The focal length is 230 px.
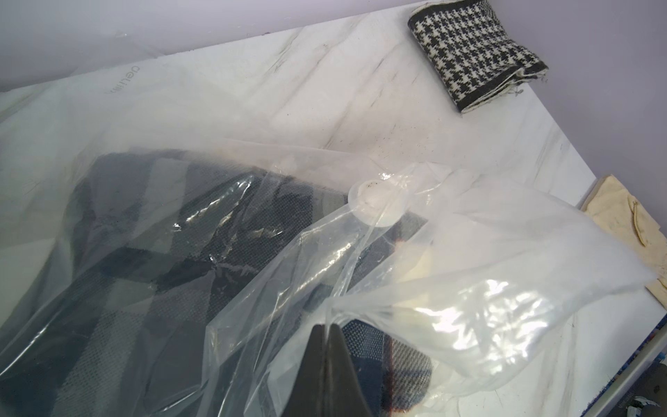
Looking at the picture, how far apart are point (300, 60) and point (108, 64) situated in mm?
280

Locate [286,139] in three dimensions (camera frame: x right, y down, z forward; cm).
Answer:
(-6.6, -9.4, 35.6)

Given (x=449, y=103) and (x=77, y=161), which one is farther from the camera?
(x=449, y=103)

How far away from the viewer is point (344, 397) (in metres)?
0.061

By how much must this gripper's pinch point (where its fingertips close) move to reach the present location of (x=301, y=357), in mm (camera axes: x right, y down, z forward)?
(-23, 60, 86)

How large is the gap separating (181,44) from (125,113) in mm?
140

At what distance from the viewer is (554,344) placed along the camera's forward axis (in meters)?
0.348

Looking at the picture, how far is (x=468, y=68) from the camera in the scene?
1.405ft

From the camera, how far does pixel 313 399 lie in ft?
0.198

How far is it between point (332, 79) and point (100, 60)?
1.128ft

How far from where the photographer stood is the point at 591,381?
34.2 centimetres

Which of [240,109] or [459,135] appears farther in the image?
[459,135]

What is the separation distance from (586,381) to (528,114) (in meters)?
0.437

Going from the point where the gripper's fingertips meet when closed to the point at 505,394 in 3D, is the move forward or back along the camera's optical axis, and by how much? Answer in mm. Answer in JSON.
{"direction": "forward", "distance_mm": 219}

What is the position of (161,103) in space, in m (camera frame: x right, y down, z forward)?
(-0.242, -0.137, 0.335)

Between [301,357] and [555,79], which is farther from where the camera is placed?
[555,79]

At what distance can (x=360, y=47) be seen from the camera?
0.436m

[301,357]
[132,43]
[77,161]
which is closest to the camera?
[301,357]

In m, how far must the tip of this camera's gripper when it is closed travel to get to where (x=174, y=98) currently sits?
0.387

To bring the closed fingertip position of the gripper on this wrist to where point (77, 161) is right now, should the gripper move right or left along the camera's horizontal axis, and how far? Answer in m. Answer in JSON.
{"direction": "left", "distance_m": 0.320}

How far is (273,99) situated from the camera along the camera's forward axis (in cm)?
37.0

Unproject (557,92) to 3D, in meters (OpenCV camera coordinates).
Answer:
(0.514, -0.238, 0.526)

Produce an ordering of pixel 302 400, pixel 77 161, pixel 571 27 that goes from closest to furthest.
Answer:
pixel 302 400 < pixel 77 161 < pixel 571 27

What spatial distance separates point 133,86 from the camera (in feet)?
1.095

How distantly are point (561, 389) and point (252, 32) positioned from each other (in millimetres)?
703

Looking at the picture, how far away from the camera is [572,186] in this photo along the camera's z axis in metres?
0.439

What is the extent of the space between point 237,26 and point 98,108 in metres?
0.234
